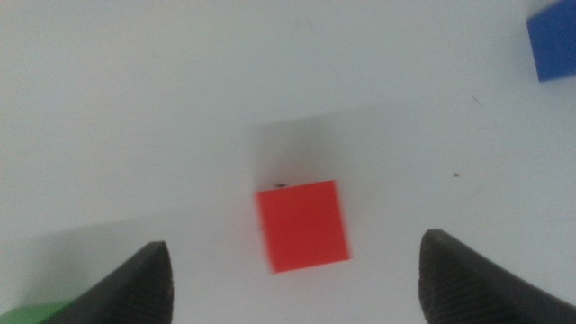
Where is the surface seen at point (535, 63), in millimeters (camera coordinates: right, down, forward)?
(187, -78, 316)

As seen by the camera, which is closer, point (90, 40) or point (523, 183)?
point (90, 40)

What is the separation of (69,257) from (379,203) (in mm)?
215

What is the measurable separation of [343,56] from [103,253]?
21.7cm

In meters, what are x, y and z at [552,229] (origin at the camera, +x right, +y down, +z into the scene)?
(0.195, 0.049, 0.306)

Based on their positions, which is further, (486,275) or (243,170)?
(243,170)

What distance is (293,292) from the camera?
0.285 m

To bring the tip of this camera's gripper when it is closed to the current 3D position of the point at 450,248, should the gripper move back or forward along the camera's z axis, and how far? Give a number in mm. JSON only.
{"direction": "back", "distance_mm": 18}

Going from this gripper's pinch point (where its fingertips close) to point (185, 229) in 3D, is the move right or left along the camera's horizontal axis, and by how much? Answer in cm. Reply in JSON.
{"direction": "left", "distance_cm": 7.7}

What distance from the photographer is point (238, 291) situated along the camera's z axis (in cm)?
28.1

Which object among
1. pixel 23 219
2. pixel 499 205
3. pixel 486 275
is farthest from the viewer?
pixel 499 205

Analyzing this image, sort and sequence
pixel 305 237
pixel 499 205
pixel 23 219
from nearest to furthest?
pixel 305 237 → pixel 23 219 → pixel 499 205

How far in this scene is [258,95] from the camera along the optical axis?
0.954ft

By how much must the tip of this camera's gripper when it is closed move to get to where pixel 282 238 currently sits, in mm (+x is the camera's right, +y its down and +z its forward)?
(-10, 16, 125)

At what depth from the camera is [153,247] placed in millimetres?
106

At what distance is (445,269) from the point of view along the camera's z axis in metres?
0.102

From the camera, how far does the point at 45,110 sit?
0.907ft

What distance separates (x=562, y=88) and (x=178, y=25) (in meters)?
0.293

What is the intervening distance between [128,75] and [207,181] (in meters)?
0.091

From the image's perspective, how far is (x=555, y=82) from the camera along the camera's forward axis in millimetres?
317

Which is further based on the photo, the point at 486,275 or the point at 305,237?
the point at 305,237

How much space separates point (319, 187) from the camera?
0.250m

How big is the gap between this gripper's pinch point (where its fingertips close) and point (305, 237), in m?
0.127

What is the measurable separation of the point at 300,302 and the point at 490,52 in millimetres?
235

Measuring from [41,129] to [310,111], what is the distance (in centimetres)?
18.3

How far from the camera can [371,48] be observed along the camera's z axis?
0.991 ft

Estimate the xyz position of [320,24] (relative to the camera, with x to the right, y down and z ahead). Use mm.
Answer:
(21, -102, 299)
